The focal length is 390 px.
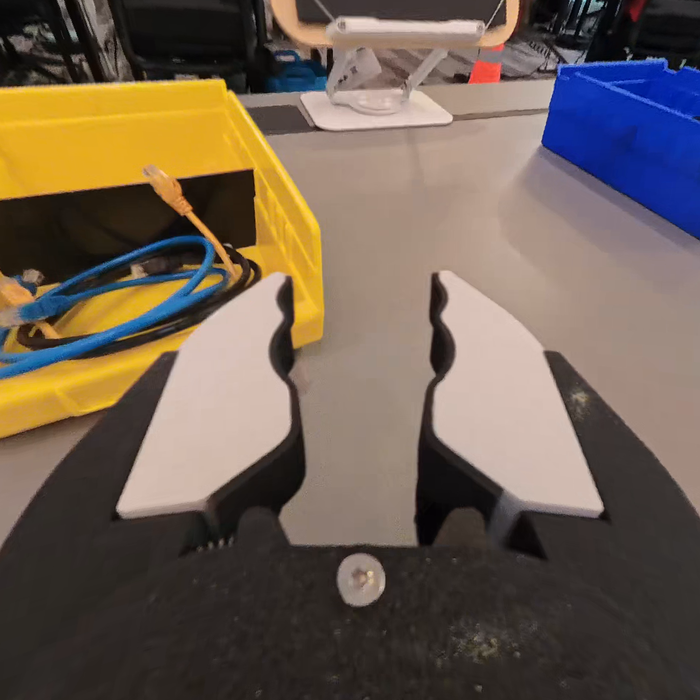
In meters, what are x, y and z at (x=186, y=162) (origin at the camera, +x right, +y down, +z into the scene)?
(-0.172, -0.202, 0.405)

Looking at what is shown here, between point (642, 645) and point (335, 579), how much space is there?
0.035 metres

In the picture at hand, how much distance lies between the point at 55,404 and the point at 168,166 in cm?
29.5

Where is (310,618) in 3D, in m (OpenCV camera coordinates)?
(-0.004, 0.030, 0.050)

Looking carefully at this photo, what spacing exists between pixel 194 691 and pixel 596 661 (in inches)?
1.67

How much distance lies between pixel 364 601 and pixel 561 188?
540 mm

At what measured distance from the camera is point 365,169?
471 mm

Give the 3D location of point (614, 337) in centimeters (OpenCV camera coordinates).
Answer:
(21.1, -1.2, 30.4)

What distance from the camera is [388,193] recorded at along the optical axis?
1.429ft

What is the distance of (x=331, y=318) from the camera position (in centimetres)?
31.0

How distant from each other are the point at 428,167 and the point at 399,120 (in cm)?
15.3

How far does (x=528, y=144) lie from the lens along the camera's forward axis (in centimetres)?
54.5

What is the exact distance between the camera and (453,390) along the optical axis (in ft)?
0.268

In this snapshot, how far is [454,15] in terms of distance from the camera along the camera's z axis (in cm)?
45.7

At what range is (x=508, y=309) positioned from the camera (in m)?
0.321

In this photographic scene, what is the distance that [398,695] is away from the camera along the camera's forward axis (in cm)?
4.5

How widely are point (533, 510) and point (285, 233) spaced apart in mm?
235

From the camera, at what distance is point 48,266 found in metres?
0.304
